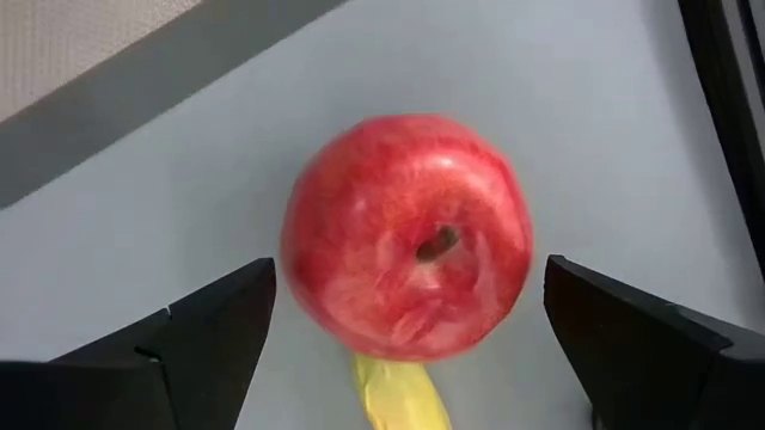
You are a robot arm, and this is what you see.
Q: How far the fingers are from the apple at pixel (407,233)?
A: approx. 1.8 centimetres
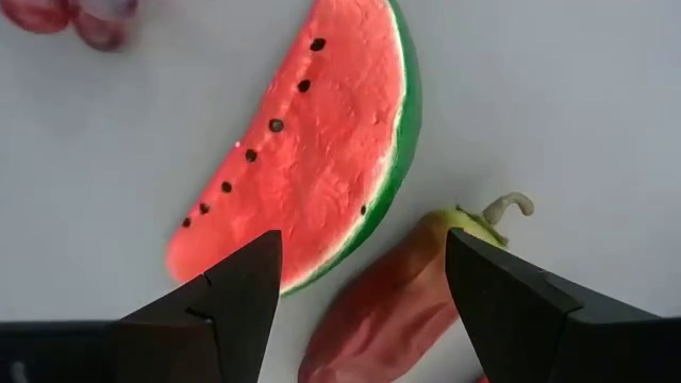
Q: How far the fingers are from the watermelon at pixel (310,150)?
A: approx. 3.8 centimetres
